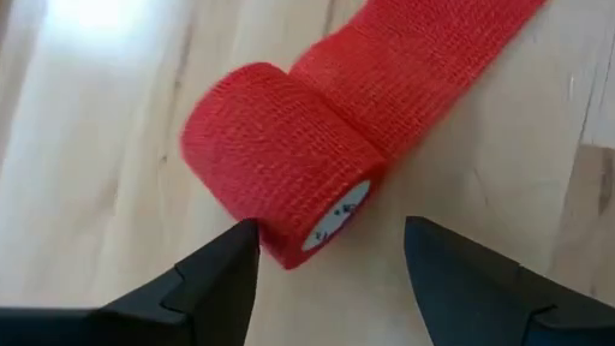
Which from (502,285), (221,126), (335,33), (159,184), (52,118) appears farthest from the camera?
(52,118)

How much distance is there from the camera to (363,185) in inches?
4.69

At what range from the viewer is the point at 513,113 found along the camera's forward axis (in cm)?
12.8

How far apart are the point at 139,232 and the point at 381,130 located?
11.7 cm

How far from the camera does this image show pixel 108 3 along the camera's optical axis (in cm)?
19.2

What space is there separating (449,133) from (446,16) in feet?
0.131

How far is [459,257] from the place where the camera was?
0.078 meters

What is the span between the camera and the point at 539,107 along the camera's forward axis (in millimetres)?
125

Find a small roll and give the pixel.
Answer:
(281,161)

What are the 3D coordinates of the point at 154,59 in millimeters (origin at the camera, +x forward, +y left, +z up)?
(179, 72, 53)

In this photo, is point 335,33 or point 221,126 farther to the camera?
point 335,33

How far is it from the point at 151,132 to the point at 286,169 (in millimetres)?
95

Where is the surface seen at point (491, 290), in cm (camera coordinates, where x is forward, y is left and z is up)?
(6.7, -3.1, -2.0)

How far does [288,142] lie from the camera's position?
11.2cm

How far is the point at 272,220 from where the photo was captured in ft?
0.358

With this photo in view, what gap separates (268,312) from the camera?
15.0 centimetres

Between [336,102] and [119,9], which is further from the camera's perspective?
[119,9]
